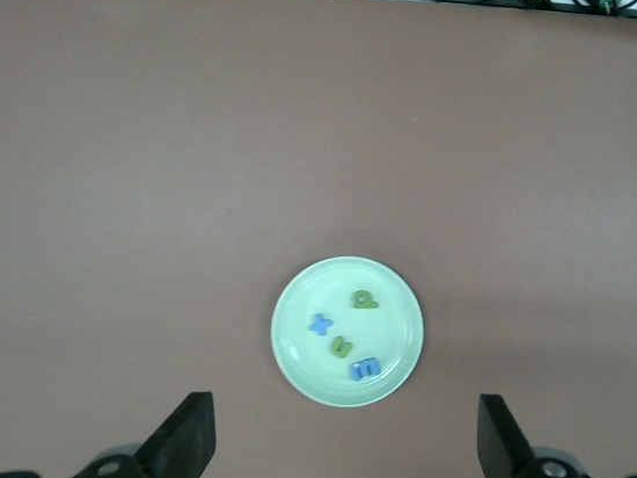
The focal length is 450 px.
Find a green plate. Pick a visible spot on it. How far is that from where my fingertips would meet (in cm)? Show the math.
Where the fingertips would meet: pixel (346, 419), depth ≈ 16.4 cm
Green plate: pixel (345, 331), depth ≈ 61.5 cm
Forward = object depth - fingertip depth = 61.5 - 16.4 = 45.1 cm
Right of the fingertips ≈ -2.9 cm
Down from the fingertips ≈ 4.9 cm
Straight-line distance = √(forward² + right² + down²) = √(45.1² + (-2.9)² + 4.9²) = 45.5 cm
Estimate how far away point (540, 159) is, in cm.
63.1
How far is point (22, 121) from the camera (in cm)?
60.4
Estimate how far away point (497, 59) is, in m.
0.630
